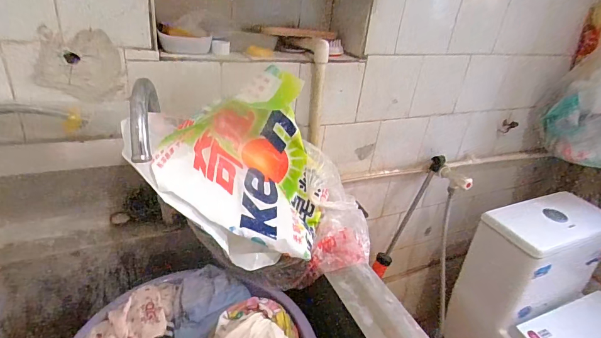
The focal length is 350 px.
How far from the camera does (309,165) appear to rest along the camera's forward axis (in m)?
0.61

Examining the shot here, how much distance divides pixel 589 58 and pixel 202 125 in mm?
871

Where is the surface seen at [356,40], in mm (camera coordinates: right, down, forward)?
(110, -254, 690)

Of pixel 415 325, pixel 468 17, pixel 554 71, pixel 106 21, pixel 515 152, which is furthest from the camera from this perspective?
pixel 515 152

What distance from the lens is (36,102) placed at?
0.52 m

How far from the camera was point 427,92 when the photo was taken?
2.608 ft

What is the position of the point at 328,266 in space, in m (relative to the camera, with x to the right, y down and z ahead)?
(0.044, 0.151, 0.545)

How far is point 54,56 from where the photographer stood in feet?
1.65

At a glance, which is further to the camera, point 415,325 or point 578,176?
point 578,176

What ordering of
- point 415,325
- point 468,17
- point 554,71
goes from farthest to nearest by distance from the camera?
point 554,71
point 468,17
point 415,325

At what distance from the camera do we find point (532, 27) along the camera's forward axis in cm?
81.0

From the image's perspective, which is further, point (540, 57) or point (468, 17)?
point (540, 57)

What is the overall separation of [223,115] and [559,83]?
795 millimetres

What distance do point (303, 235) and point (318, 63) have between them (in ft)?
1.05

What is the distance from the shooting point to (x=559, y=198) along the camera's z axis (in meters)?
0.86

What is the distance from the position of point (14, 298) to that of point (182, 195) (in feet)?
0.99

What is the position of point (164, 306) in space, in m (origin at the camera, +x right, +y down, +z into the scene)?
(-0.199, 0.201, 0.512)

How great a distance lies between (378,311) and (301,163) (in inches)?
10.44

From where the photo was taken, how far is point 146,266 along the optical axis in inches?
23.40

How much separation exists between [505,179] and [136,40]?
101.0 centimetres

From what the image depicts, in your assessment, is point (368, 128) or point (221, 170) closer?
point (221, 170)

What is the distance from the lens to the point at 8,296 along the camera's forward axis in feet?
1.65

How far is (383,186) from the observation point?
0.89 meters
